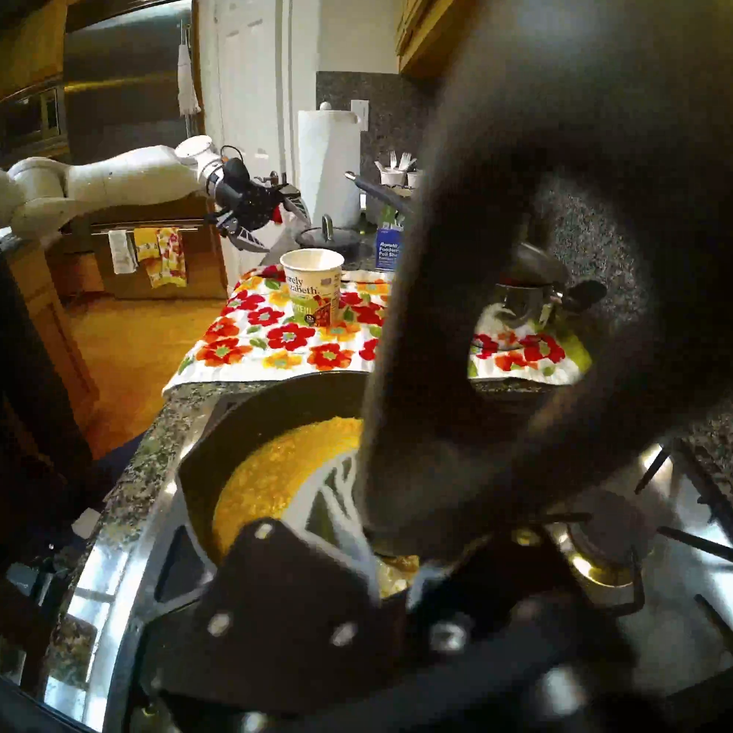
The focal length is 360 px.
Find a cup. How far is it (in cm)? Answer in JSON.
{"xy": [321, 306], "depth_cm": 51.5}
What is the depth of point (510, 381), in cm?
44.1
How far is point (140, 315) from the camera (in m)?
2.281
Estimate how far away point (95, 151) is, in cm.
182.4
